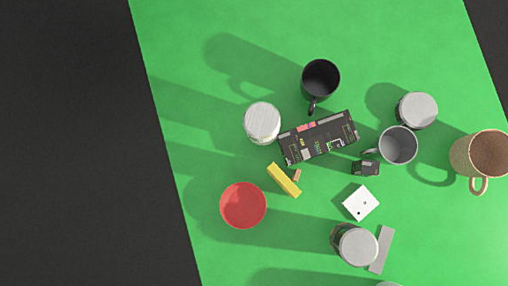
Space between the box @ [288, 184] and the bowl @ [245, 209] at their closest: 0.04 metres
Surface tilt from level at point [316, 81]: 0 deg
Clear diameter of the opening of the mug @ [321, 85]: 0.08 metres
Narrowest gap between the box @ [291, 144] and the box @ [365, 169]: 0.04 metres
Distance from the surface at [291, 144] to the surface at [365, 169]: 0.16 metres
